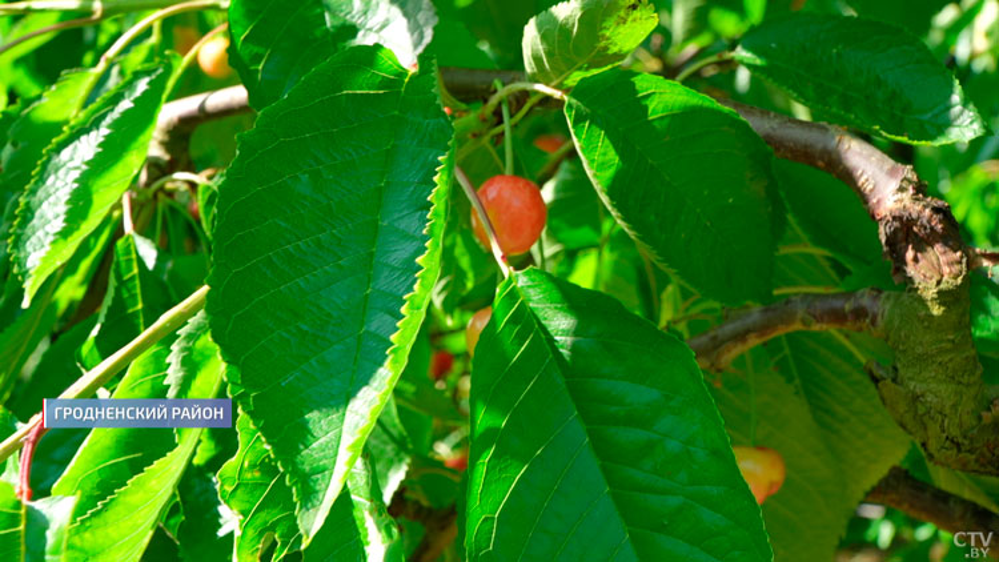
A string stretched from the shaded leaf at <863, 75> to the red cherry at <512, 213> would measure 11.7 cm.
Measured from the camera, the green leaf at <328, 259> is 32.2 cm away.
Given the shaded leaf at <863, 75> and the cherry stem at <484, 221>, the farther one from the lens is the shaded leaf.
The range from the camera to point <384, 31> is 37.6 cm.
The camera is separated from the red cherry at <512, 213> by 39.2 cm.
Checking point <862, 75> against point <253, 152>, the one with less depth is point <253, 152>.
